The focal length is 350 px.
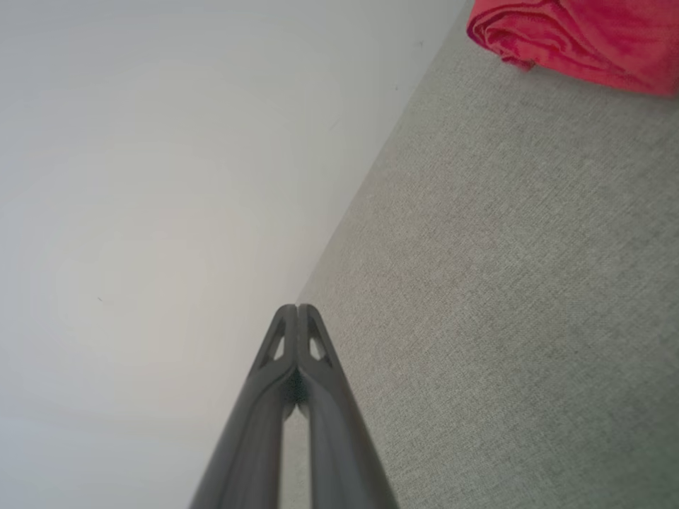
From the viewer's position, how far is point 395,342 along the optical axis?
243 millimetres

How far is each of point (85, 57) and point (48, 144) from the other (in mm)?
142

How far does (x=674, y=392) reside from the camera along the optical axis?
4.71 inches

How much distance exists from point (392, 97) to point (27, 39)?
0.515 metres

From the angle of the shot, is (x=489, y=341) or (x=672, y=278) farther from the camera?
(x=489, y=341)

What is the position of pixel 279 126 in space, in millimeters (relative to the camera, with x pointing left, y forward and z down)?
(97, 550, -204)

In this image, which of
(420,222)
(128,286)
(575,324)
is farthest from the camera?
(128,286)

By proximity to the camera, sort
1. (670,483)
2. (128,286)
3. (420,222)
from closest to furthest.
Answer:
(670,483)
(420,222)
(128,286)

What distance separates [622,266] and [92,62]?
589mm

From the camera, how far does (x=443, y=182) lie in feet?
0.830

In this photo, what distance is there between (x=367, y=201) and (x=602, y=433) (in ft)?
0.876

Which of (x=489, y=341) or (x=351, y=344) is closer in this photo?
(x=489, y=341)

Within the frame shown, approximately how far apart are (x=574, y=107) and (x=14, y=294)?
2.656ft

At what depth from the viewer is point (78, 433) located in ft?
2.421

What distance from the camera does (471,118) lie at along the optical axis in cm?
24.9

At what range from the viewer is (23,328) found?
59.5 centimetres

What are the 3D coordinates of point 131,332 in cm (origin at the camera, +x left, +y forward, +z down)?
(40.2, 63.1, 15.2)

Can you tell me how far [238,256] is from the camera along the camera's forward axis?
60.2 centimetres

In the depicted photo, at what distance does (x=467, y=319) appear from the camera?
0.648 ft

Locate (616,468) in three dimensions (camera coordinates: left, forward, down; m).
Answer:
(-0.093, 0.127, 0.073)

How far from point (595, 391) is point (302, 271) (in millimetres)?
575

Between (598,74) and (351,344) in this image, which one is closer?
(598,74)

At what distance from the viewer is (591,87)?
0.576 feet
